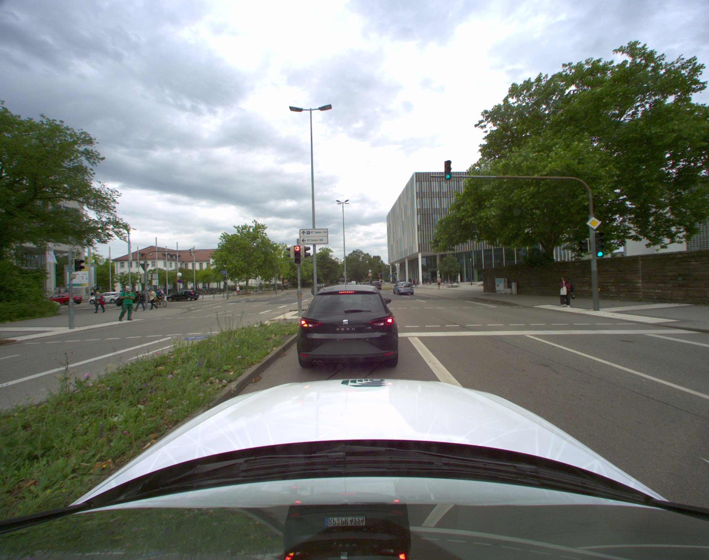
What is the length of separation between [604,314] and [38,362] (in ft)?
57.8

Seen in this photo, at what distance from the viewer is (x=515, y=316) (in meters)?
10.5

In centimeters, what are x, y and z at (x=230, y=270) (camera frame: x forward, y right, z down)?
(4068, -1978, -124)

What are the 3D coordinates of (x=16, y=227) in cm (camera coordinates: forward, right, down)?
(1998, -2582, -380)

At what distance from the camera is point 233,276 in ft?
150

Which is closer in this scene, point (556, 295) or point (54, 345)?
point (54, 345)

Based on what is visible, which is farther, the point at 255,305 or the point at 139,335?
the point at 255,305

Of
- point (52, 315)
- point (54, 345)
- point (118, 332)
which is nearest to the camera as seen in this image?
point (54, 345)

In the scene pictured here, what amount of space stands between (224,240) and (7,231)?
24.4 m

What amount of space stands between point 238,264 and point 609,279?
1635 inches

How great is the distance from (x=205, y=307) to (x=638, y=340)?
26.0m

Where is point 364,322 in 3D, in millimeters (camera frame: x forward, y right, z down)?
(4202, 74, 692)

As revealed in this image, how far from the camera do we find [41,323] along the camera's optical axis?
13734mm

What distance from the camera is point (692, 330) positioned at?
7.32m

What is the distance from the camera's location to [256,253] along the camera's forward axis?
42.9 m

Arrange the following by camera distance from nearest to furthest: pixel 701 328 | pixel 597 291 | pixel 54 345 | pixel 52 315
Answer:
pixel 701 328, pixel 54 345, pixel 597 291, pixel 52 315

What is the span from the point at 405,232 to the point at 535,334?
7246 cm

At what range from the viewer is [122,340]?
8.54 metres

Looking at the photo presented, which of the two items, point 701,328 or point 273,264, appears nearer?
point 701,328

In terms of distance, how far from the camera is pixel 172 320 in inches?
545

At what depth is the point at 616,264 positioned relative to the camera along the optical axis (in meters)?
14.1

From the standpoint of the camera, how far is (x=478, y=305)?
15.9 metres

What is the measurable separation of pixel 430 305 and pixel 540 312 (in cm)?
584
